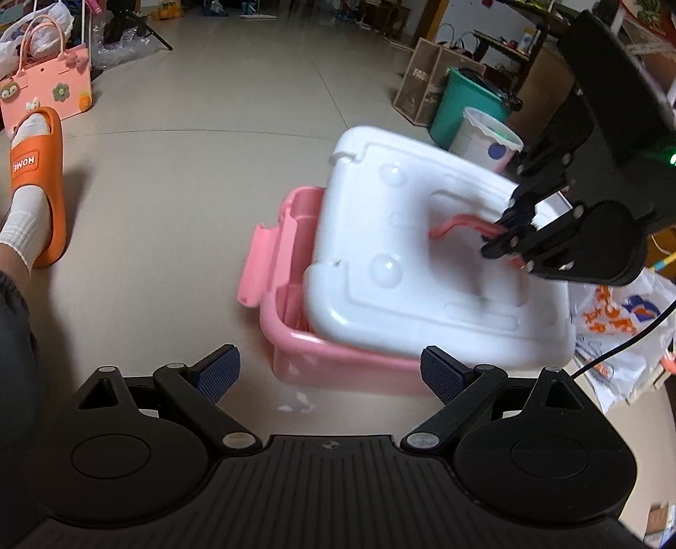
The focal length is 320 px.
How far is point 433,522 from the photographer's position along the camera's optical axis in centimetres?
3.7

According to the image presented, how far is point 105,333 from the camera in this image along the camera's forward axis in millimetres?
320

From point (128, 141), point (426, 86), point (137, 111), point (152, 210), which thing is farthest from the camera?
point (426, 86)

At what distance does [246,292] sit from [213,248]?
20.8 centimetres

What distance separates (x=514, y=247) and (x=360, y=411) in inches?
10.35

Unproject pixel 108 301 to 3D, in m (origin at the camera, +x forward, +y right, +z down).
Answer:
(0.345, -0.301, 0.037)

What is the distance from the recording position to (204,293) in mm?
398

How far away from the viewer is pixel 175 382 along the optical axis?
0.270 ft

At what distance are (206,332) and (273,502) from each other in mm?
357

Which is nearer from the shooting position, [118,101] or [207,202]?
[207,202]

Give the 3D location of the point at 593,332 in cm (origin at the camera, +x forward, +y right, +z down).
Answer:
(44.9, 51.8, 11.4)

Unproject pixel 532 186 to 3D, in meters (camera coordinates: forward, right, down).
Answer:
(0.183, 0.143, -0.062)

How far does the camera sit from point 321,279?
0.217 metres

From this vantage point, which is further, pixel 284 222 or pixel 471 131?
pixel 471 131

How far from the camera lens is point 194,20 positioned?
5.263 feet

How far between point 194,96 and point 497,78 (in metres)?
1.575

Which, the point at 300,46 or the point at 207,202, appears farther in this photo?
the point at 300,46

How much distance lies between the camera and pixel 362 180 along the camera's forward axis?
0.247 meters

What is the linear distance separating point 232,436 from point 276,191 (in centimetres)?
54.1

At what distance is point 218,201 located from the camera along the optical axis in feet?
1.665

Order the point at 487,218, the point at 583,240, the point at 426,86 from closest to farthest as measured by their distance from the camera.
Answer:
the point at 583,240, the point at 487,218, the point at 426,86

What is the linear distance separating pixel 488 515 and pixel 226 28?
7.608ft

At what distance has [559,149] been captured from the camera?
0.523ft
